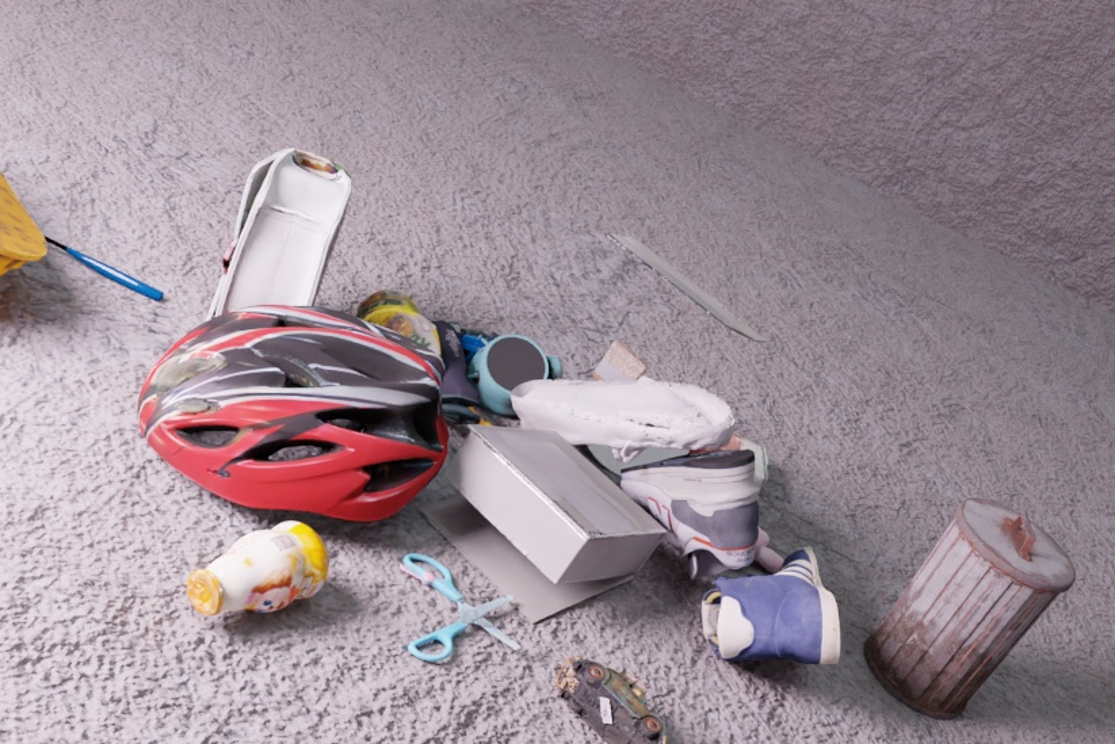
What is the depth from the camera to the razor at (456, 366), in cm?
132.6
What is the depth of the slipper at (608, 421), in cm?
127.9
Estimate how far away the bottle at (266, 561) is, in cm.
95.6
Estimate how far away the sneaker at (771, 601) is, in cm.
122.4
